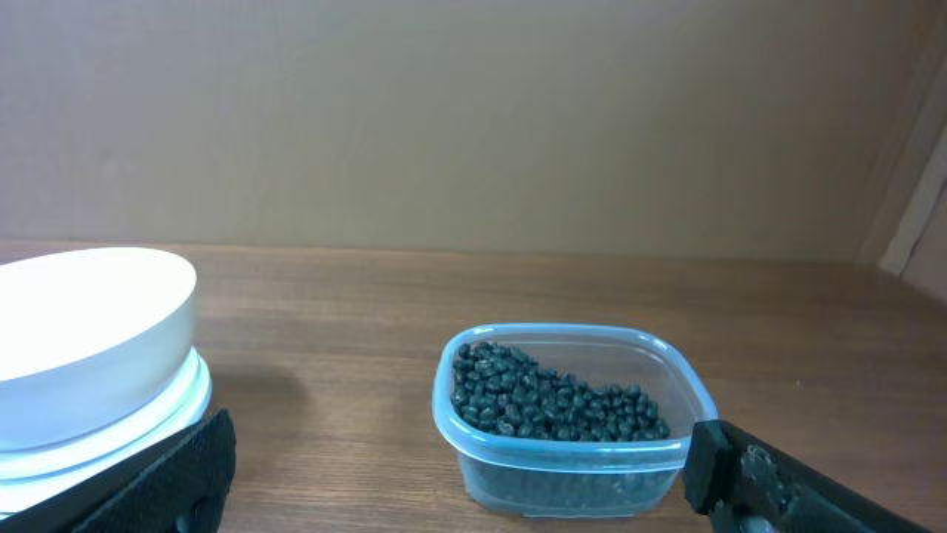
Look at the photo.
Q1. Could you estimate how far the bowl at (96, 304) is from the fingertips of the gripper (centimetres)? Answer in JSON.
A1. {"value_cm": 39.2}

